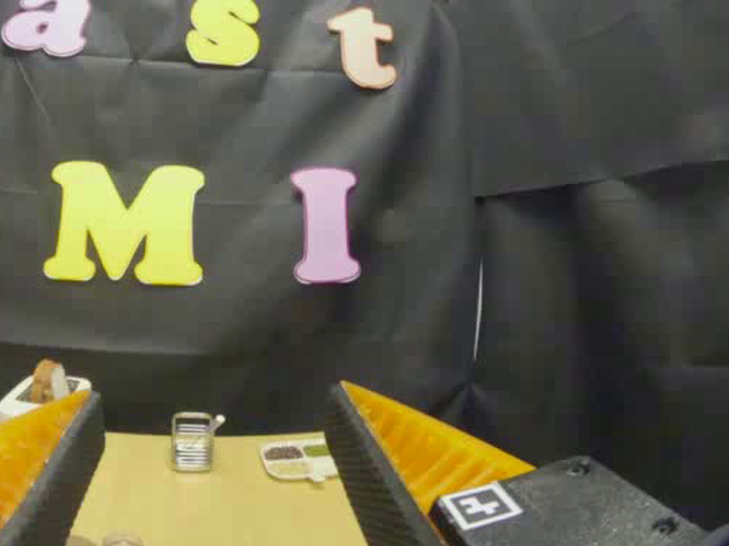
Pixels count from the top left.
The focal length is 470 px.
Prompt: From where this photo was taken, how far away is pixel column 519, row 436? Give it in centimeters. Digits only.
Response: 105.1

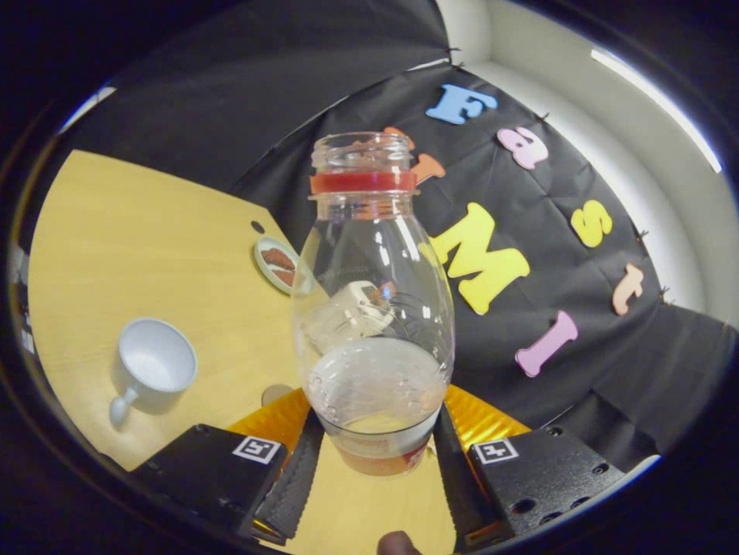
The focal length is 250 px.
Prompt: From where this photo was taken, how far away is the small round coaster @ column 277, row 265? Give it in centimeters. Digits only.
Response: 64.4

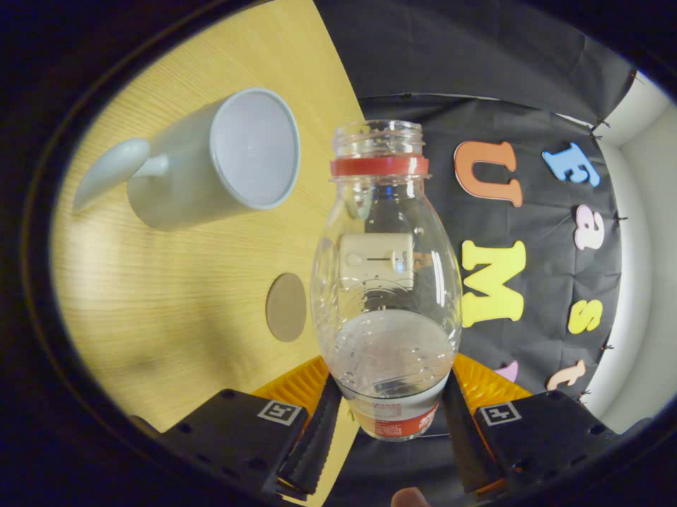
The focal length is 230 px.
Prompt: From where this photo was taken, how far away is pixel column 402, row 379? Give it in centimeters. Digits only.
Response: 8.1

